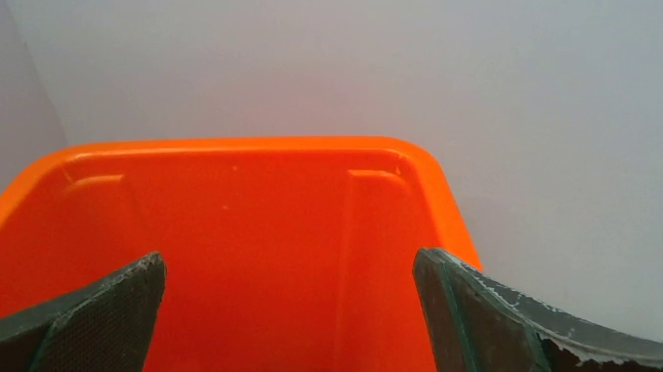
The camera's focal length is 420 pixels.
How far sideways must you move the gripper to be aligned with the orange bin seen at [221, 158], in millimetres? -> I'd say 66 mm left.
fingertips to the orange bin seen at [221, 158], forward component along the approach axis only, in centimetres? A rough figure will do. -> 15 cm in the pointing direction.
